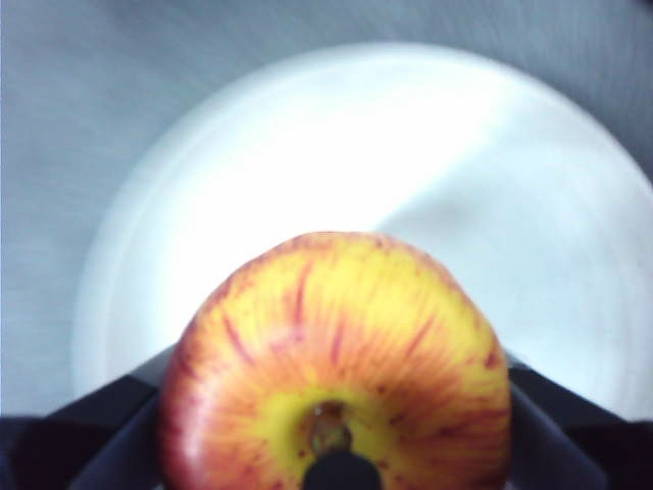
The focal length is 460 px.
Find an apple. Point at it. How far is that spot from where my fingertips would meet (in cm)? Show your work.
Where the fingertips would meet: pixel (334, 332), depth ≈ 13.4 cm
Apple: pixel (341, 342), depth ≈ 8.9 cm
Ahead = object depth - fingertip depth = 8.9 - 13.4 = -4.5 cm
Right of the fingertips ≈ 0.1 cm
Down from the fingertips ≈ -0.7 cm
Total distance = √(ahead² + right² + down²) = √((-4.5)² + 0.1² + (-0.7)²) = 4.6 cm
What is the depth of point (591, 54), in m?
0.174
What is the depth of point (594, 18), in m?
0.175
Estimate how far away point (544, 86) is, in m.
0.174
